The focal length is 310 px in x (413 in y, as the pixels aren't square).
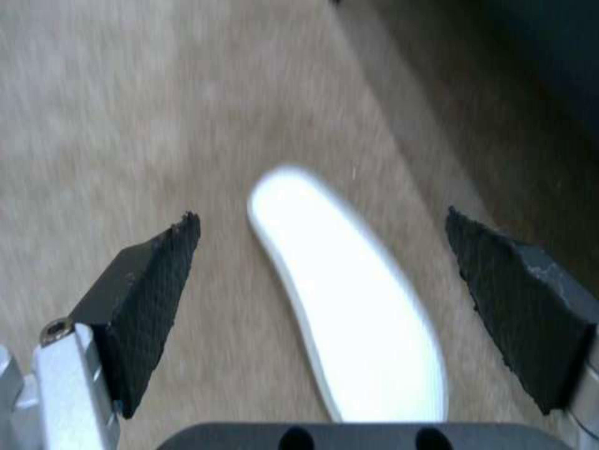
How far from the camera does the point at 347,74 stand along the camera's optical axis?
51.0 cm

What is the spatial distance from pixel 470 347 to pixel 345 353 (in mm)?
169

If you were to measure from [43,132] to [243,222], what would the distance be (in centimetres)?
20.5

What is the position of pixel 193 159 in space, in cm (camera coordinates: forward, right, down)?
(33.9, -11.8, -5.4)

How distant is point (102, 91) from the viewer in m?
0.341

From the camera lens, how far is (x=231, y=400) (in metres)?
0.250

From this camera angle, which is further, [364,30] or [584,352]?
[364,30]

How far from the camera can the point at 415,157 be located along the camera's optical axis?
46.4 cm

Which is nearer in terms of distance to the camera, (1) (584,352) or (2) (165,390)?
(1) (584,352)

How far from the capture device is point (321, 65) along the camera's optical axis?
49.8 centimetres

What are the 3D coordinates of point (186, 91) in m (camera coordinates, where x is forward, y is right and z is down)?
(0.382, -0.142, -0.124)

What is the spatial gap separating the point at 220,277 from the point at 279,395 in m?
0.097

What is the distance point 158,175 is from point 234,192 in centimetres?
7.9

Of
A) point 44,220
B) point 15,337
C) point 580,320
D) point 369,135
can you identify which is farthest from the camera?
point 369,135

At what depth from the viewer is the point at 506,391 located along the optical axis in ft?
1.091

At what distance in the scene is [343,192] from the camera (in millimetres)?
386

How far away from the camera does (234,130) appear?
37.7cm

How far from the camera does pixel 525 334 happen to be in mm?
86

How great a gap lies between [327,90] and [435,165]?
18.8 centimetres

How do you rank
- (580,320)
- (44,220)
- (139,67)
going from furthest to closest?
(139,67), (44,220), (580,320)

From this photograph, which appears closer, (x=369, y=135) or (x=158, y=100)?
(x=158, y=100)

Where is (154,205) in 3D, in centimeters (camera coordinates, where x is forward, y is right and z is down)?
(30.2, -14.5, -1.4)

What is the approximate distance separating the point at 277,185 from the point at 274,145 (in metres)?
0.069
